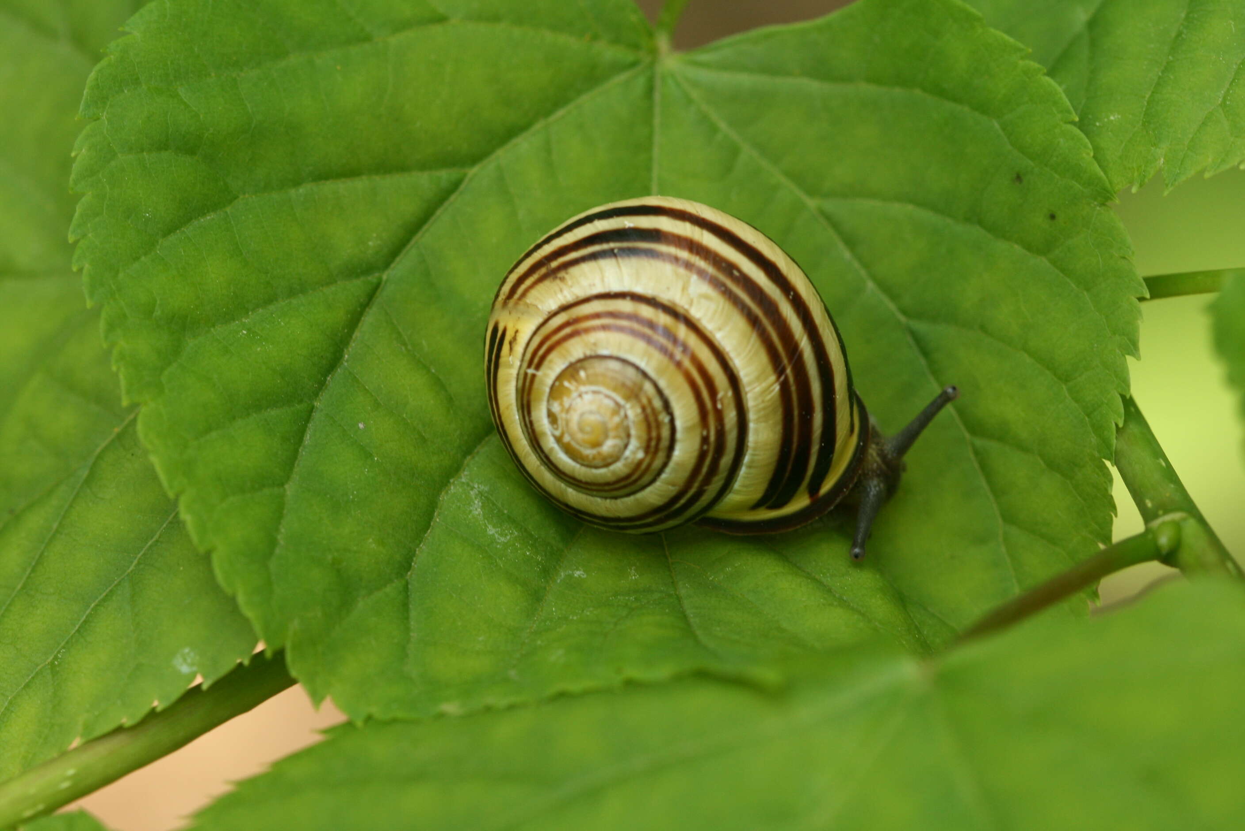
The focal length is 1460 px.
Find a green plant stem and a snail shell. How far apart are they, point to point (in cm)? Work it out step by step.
Green plant stem: pixel (1083, 575), depth ~ 7.1 cm
Snail shell: pixel (673, 372), depth ~ 7.9 cm
Difference across the image ~ 2.2 cm
Depth difference = 7.9 - 7.1 = 0.8 cm
Total distance = sqrt(difference across the image**2 + depth difference**2) = sqrt(2.2**2 + 0.8**2) = 2.3 cm
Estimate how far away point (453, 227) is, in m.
0.084
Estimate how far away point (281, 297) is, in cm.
8.0
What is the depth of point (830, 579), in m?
0.082
